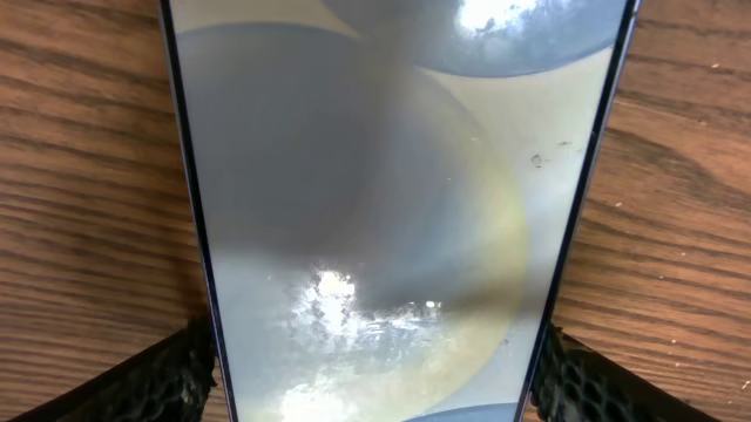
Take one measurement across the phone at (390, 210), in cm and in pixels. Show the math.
True size ≈ 7.5 cm
Edge pixels: (194, 210), (579, 210)
Size in the image = 579 − 194 = 385 px
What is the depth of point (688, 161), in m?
0.081
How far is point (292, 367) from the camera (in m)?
0.089
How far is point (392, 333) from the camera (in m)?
0.085
